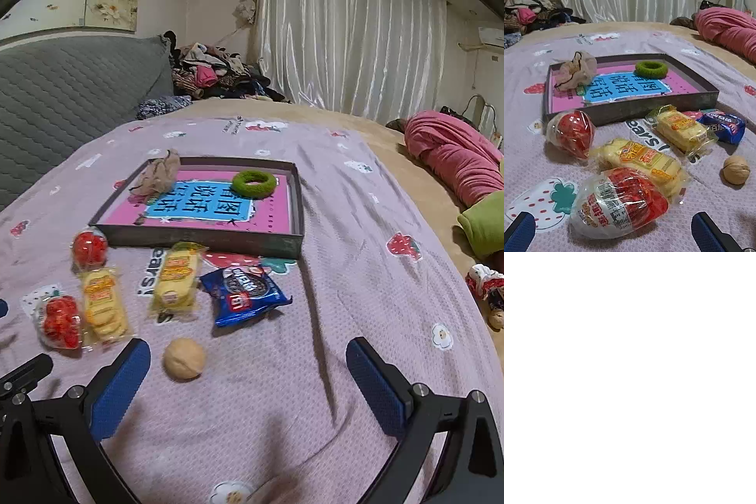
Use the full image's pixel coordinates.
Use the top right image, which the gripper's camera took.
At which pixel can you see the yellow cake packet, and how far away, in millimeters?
(642, 161), 176 millimeters

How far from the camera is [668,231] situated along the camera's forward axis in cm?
13.9

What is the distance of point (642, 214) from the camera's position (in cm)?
12.7

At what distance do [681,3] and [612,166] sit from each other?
3255 mm

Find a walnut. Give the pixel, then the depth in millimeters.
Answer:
(736, 170), 176 millimeters

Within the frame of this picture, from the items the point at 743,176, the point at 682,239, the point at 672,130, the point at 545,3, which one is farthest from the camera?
the point at 545,3

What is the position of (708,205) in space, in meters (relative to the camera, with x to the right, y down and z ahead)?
(0.078, 0.074, 0.160)

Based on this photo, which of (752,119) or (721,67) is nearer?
(752,119)

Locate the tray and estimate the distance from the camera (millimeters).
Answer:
[633, 109], 283 millimeters

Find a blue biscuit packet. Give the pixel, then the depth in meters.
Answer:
(724,126), 0.233 meters

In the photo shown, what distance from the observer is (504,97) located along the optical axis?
1.114 ft

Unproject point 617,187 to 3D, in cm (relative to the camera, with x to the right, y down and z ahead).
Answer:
(-0.9, 4.4, 13.0)

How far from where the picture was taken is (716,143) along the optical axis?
23.7 cm

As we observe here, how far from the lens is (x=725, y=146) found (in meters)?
0.232

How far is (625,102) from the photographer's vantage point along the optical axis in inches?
10.72

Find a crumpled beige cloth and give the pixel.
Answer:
[575, 72]

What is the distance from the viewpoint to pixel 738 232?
13.3 cm

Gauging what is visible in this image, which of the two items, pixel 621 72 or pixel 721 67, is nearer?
pixel 621 72

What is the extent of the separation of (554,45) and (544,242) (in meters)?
0.732

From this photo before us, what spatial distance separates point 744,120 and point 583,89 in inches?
12.02

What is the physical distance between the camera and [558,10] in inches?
60.98
